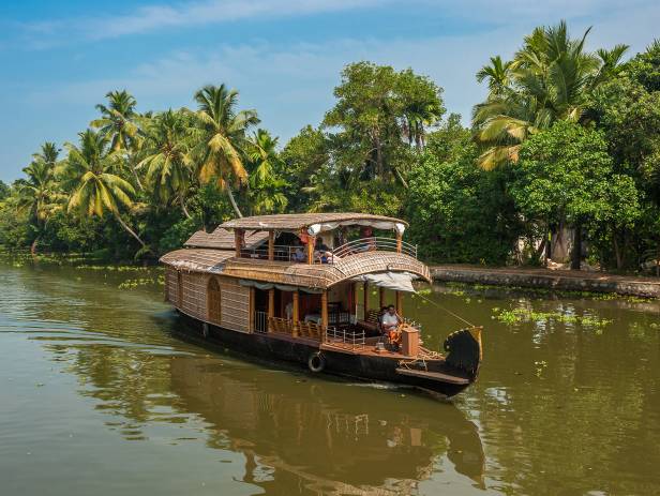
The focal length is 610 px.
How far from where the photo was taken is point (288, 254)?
14.1 metres

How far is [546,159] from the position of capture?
74.8 feet

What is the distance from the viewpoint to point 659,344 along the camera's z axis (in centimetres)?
1474

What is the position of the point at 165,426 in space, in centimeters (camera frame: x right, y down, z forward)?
(-255, 278, 942)

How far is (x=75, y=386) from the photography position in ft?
38.2

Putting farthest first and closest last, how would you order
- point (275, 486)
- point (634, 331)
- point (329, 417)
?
point (634, 331) → point (329, 417) → point (275, 486)

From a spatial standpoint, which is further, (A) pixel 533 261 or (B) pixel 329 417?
(A) pixel 533 261

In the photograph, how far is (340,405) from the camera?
10.5 m

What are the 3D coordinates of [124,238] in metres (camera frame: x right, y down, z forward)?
(-14.28, -0.67, 42.22)

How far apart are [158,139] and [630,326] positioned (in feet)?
87.9

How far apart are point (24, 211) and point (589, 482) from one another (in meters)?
54.1

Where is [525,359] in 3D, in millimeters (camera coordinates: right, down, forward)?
(4353, 2481, 13508)

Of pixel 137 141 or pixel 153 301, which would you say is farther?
pixel 137 141

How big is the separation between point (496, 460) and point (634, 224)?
1814 centimetres

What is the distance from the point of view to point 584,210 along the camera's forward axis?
21.0 metres

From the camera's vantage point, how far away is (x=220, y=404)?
1061cm

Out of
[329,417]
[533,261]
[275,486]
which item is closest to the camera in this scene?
[275,486]

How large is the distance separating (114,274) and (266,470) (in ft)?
90.5

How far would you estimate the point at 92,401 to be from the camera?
10734 millimetres

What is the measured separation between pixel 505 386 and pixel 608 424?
2.28 meters

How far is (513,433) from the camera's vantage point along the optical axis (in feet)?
30.2

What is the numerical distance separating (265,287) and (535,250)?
20626 millimetres
